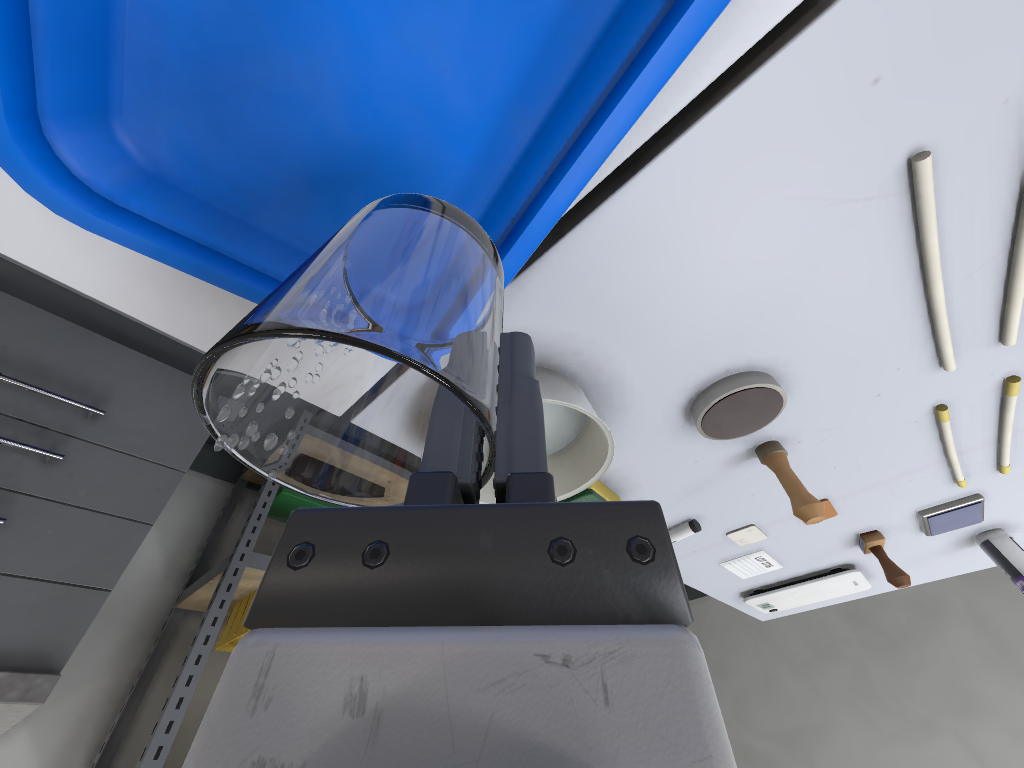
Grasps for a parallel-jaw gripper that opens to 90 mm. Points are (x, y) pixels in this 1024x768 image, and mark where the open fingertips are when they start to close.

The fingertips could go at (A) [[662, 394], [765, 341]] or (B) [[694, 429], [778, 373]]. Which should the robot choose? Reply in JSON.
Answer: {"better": "B", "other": "misses"}

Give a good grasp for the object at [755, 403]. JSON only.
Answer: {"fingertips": [[688, 425], [783, 379]]}

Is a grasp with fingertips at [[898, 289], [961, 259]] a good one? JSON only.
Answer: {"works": true}

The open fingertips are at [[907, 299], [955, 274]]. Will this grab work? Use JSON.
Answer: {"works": true}

